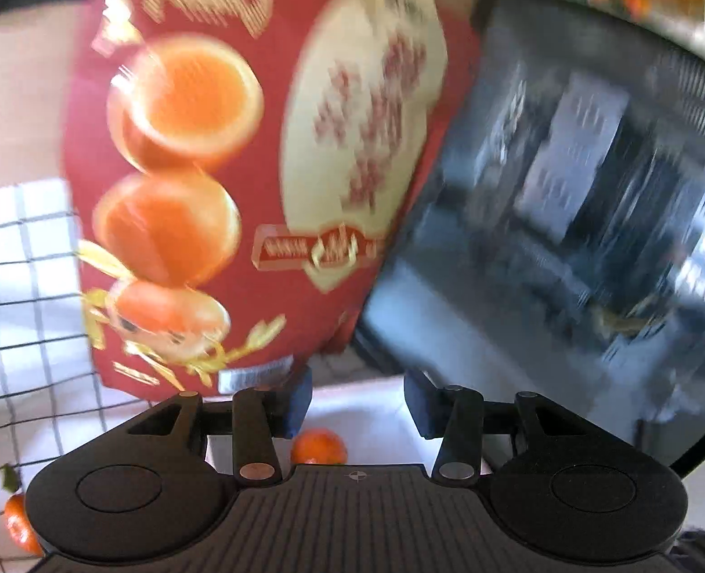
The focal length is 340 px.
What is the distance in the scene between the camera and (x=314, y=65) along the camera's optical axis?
0.154 meters

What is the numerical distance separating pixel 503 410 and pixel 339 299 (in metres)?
0.191

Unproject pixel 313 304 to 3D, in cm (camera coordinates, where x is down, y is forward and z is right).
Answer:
(1.3, 25.2, -2.9)

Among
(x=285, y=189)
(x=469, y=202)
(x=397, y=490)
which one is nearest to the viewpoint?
(x=397, y=490)

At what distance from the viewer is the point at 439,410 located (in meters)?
0.097

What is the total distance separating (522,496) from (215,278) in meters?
0.192

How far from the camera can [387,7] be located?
155 mm

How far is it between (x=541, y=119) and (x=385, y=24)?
0.451 ft

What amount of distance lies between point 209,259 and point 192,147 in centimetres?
6.7

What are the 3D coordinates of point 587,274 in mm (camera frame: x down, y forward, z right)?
(-11, 231, 194)

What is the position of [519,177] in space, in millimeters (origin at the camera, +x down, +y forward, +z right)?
(-90, 244, 137)

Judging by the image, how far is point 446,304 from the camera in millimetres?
298

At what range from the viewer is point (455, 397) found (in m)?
0.093

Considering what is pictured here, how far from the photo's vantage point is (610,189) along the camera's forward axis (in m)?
0.186

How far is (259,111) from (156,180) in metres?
0.064

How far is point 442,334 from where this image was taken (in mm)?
302

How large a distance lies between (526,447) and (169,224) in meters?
0.185

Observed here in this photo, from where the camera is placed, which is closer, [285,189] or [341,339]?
[285,189]

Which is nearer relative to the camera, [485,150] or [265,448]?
[265,448]

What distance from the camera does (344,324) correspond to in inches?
12.83

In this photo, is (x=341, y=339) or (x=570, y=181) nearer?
(x=570, y=181)

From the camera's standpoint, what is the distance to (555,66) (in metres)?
0.181

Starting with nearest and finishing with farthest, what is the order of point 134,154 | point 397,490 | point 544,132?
point 397,490 → point 134,154 → point 544,132
